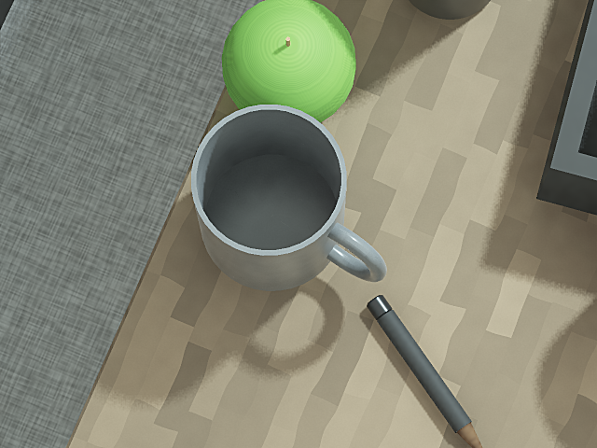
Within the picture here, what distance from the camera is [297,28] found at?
1195 mm

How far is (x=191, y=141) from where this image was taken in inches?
80.29

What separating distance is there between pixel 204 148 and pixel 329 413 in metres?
0.182

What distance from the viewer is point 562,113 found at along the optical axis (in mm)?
1200

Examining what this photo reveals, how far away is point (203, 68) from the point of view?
2.056 m

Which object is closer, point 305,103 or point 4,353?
point 305,103

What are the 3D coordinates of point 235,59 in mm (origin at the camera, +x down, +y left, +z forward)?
(-96, 37, 1203)

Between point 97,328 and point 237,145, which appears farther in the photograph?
point 97,328

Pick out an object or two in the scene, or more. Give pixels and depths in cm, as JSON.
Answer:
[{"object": "mug", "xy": [276, 201], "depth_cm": 124.2}]

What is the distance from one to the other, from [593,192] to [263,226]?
19.8 centimetres

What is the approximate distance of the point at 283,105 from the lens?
3.929ft

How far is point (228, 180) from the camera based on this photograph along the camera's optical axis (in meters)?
1.245

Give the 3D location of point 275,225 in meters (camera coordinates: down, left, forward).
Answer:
(0.001, 0.014, 1.239)

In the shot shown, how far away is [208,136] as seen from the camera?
1.150 meters

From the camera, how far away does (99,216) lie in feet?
6.637

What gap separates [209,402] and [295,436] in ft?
0.179

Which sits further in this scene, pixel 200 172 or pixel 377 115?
pixel 377 115

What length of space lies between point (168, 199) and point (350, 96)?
78.4cm
